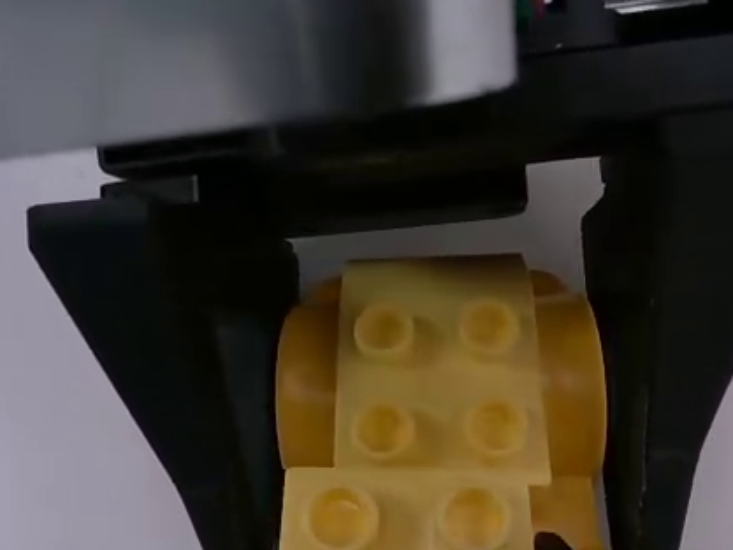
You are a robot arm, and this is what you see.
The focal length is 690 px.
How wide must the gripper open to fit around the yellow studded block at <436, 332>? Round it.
0.03 m.

